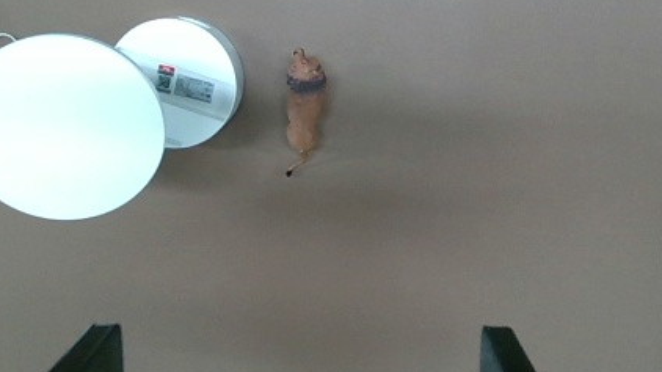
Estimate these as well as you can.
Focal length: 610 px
Query: Q: lateral offset of the round white stand @ column 60, row 118 from the end effector's fingertips.
Result: left: 15.8 centimetres
Query: vertical offset, wrist-cam image, gripper line to the round white stand @ column 60, row 118
Result: up: 4.0 centimetres
Query: What is the forward (approach-axis) distance from the jaw tips to the round white stand @ column 60, row 118?
Result: 20.0 centimetres
